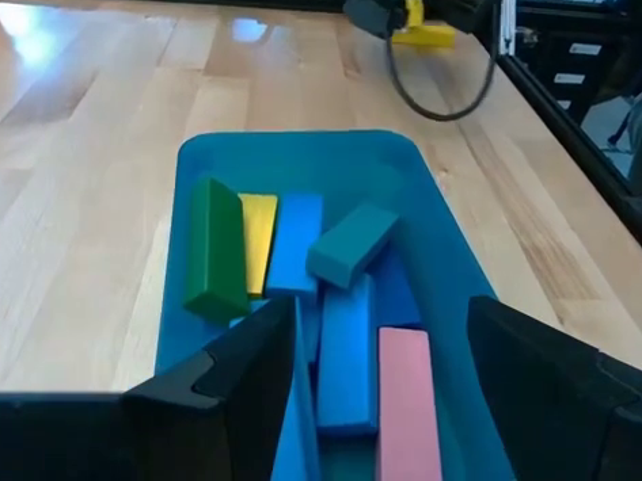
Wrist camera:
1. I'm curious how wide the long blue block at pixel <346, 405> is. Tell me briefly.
2.4 centimeters
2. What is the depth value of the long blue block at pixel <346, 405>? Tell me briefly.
17.8 centimeters from the camera.
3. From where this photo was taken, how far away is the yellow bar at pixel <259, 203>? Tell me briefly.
Looks like 23.3 centimeters.
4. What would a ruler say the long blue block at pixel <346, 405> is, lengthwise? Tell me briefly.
Estimated 6.5 centimeters.
